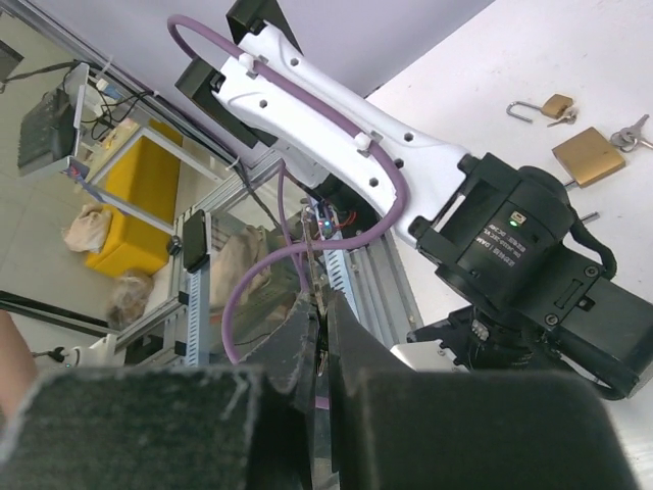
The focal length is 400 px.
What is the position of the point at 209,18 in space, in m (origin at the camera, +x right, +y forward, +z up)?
(-0.210, 0.699, 0.407)

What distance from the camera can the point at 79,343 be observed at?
91.83 inches

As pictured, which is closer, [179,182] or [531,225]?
[531,225]

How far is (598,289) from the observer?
0.731ft

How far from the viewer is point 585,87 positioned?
1.719 ft

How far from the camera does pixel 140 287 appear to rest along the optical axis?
2577mm

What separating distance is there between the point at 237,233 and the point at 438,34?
72.9 centimetres

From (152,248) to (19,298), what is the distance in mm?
752

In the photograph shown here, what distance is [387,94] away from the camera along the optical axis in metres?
0.776

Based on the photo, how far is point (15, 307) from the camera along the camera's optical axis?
2140 millimetres

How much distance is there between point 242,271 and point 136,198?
1.950 meters

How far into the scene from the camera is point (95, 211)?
2.571 metres

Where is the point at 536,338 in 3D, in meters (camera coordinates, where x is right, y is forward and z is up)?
(0.142, 0.268, -0.062)

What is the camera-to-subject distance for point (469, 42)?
698 millimetres

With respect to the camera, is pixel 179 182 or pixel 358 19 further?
pixel 179 182

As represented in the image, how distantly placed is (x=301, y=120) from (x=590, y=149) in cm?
39.4

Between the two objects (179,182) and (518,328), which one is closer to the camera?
(518,328)
